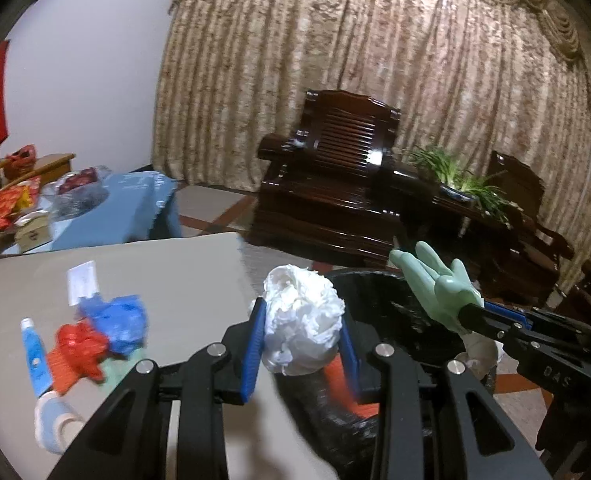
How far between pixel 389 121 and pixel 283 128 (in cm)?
86.3

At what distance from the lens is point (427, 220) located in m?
1.339

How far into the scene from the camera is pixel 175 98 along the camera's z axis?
1869mm

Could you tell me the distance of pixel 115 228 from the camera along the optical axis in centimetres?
47.3

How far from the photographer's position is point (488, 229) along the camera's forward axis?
1.375 metres

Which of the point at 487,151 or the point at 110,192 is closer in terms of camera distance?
the point at 110,192

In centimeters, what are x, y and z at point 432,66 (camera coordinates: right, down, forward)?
(107.2, -139.2, 133.4)

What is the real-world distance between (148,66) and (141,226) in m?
2.134

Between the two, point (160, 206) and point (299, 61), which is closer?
point (160, 206)

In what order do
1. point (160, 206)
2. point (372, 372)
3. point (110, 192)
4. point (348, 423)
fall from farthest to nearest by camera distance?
point (160, 206), point (110, 192), point (348, 423), point (372, 372)

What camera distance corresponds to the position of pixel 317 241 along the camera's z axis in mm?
1297

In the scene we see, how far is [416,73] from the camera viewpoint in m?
1.416

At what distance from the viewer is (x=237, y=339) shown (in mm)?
89

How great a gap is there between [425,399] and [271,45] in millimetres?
2283

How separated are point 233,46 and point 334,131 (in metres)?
1.244

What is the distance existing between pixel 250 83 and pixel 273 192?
1.232 metres

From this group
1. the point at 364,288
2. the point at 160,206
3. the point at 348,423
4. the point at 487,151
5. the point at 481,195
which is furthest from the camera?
the point at 487,151

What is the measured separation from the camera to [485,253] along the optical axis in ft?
4.393

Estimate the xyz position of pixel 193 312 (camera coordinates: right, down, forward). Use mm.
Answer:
(-149, 104, 322)

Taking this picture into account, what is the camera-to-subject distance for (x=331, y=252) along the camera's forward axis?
4.681ft

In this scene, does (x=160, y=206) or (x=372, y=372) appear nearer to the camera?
(x=372, y=372)

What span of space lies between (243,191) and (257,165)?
0.278 m

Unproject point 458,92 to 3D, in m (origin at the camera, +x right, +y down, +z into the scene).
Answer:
(1.291, -1.205, 1.354)
